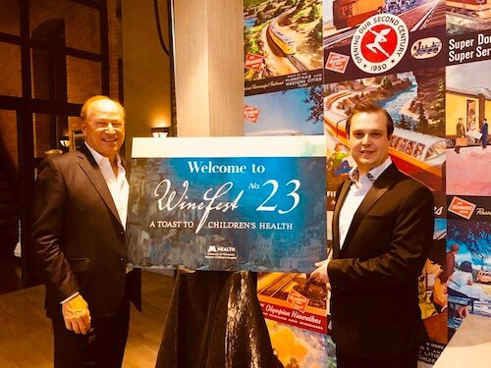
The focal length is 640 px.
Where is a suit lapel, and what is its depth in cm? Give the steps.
Pixel: (371, 200)
Endpoints: (341, 251), (395, 165)
Apparent span = sqrt((395 - 341)^2 + (251 - 165)^2) = 102 px
True span ≈ 37.7 cm
Distance from the camera = focal length * true span / apparent span = 640 * 37.7 / 102 = 236.5 cm
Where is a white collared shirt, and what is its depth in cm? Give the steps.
Pixel: (357, 197)
Endpoints: (339, 245), (387, 157)
Apparent span = sqrt((387 - 339)^2 + (245 - 157)^2) = 100 px
True span ≈ 38.9 cm
Distance from the camera = focal length * true span / apparent span = 640 * 38.9 / 100 = 249.0 cm
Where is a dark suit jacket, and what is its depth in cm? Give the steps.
Pixel: (380, 268)
Endpoints: (368, 356), (396, 168)
Apparent span = sqrt((396 - 368)^2 + (356 - 168)^2) = 190 px
True span ≈ 70.0 cm
Distance from the camera = focal length * true span / apparent span = 640 * 70.0 / 190 = 235.8 cm
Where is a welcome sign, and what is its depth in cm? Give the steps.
Pixel: (227, 202)
Endpoints: (131, 204), (325, 202)
Apparent span = sqrt((325 - 131)^2 + (204 - 202)^2) = 194 px
True span ≈ 65.2 cm
Distance from the camera = focal length * true span / apparent span = 640 * 65.2 / 194 = 215.1 cm
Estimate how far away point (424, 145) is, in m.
2.721
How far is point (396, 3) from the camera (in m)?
2.760
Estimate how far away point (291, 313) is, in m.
3.236
